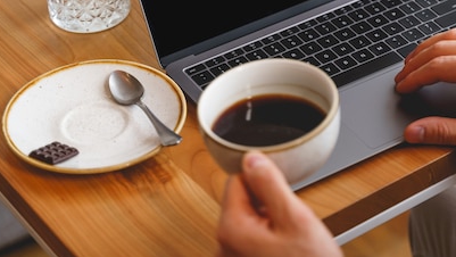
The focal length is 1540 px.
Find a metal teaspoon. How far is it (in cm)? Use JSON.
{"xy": [134, 97], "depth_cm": 126.6}
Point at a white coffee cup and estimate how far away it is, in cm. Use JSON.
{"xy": [276, 93], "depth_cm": 112.3}
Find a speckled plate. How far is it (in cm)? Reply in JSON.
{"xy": [92, 117], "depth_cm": 125.5}
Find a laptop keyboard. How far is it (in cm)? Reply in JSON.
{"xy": [356, 32], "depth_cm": 134.8}
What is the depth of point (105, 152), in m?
1.222
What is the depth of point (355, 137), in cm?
123.3
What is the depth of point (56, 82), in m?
1.285
